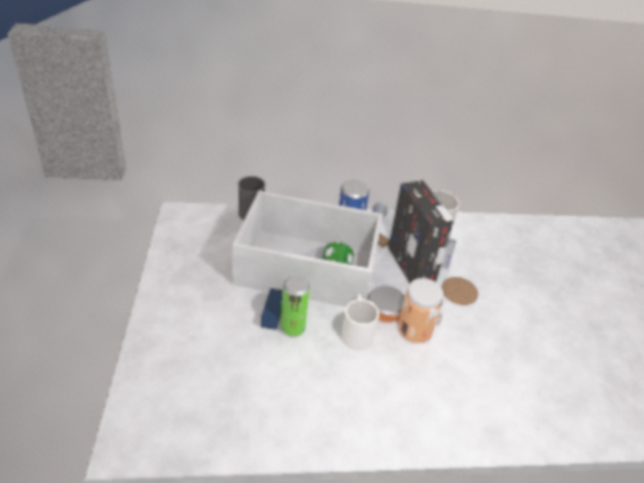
Input: Which is at less depth: the point at (329, 211) or the mug at (357, 331)?
Output: the mug at (357, 331)
Input: Which lies at the greater depth: the jar at (421, 311) or the point at (88, 245)?
Output: the point at (88, 245)
Input: How far is the point at (398, 259) from where the picture was taken? I need it in m.
Output: 1.41 metres
